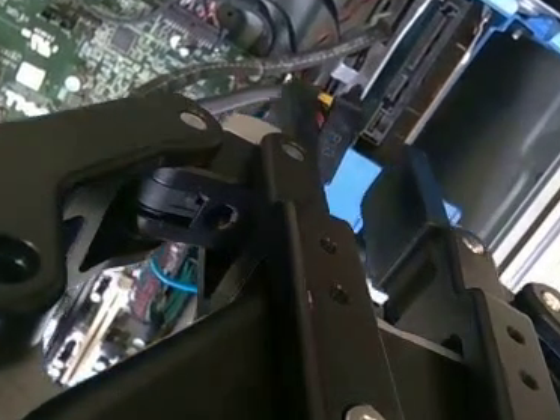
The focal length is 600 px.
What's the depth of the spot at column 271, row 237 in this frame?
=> The spot at column 271, row 237 sits 3.8 in from the camera.
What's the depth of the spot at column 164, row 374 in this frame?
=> The spot at column 164, row 374 sits 2.9 in from the camera.
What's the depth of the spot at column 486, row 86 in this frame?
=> The spot at column 486, row 86 sits 11.5 in from the camera.
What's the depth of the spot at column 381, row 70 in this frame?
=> The spot at column 381, row 70 sits 8.2 in from the camera.
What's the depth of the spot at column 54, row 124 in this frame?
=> The spot at column 54, row 124 sits 3.7 in from the camera.
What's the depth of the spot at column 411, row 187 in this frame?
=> The spot at column 411, row 187 sits 5.6 in from the camera.
